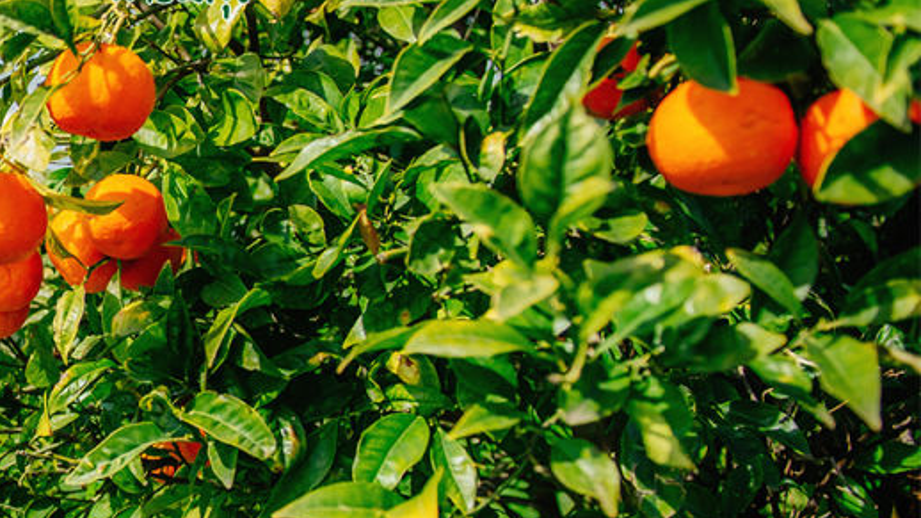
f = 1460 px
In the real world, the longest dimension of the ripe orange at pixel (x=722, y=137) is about 7.8 cm.
